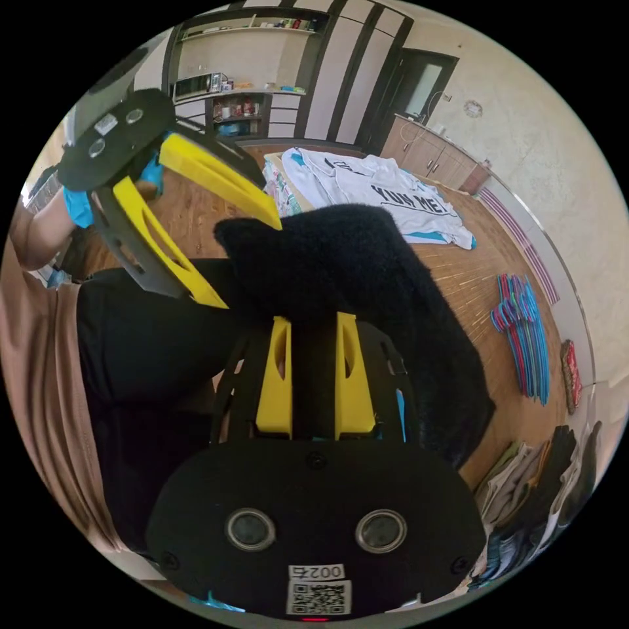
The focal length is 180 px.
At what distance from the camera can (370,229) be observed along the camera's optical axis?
0.996 ft

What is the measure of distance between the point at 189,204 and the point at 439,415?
1.856m

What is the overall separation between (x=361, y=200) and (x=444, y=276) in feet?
0.996

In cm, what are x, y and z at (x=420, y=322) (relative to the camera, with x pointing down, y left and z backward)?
(0.8, -16.8, -26.9)

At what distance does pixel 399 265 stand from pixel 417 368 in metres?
0.177

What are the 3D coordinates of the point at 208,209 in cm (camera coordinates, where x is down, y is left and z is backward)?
(-82.3, 81.9, -111.2)

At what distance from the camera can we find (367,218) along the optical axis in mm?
313

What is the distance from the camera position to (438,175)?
1165 millimetres

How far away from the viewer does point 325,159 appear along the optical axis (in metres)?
0.540

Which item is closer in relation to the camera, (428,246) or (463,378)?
(463,378)

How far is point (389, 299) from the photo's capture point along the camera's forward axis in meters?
0.270

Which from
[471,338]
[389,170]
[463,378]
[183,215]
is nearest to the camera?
[463,378]

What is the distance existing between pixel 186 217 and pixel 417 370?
1.602m

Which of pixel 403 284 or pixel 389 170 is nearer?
pixel 403 284

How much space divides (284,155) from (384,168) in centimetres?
45.0

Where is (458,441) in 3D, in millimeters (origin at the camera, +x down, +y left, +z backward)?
(184, -214, -187)

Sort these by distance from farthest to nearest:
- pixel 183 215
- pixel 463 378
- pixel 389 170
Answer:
pixel 183 215 > pixel 389 170 > pixel 463 378

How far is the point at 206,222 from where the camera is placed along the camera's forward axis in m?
1.049

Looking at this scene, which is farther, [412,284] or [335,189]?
[335,189]

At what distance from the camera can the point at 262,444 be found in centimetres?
4.7

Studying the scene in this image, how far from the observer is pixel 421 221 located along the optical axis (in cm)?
49.1

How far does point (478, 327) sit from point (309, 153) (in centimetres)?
80.9

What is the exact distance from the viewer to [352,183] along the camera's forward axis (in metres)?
0.467
